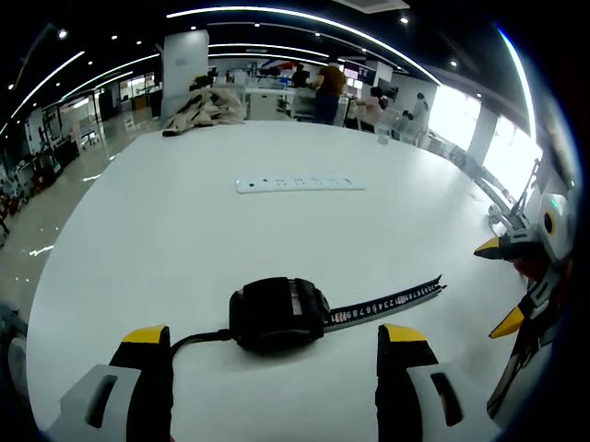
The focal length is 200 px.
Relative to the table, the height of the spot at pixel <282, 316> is 8 cm.
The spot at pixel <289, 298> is 8 cm above the table.
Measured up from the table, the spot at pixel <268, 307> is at 8 cm.
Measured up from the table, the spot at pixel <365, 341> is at 0 cm.
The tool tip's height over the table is 9 cm.
